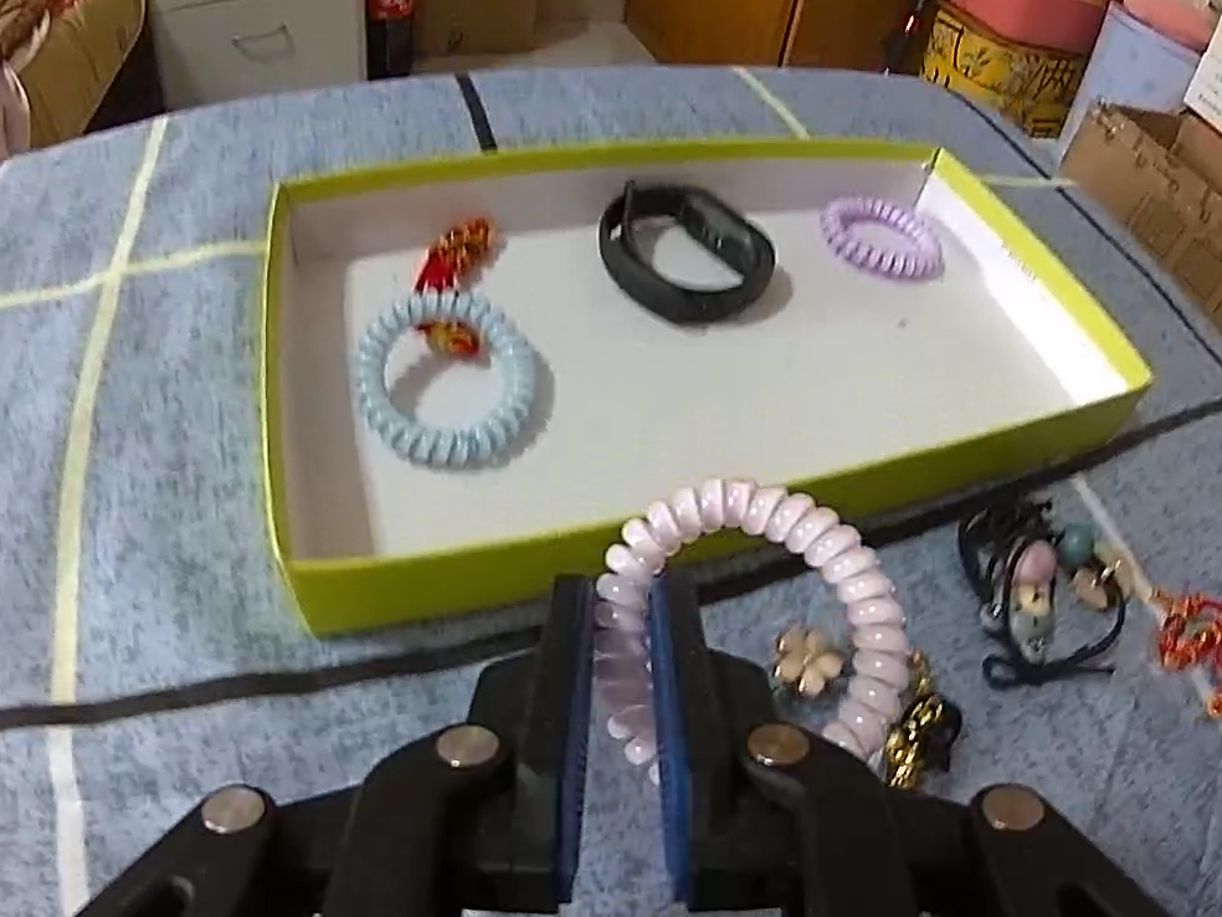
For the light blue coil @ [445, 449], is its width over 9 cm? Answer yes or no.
No.
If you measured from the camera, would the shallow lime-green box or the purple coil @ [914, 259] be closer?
It's the shallow lime-green box.
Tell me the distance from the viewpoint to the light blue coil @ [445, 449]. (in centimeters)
It's 19.9 cm away.
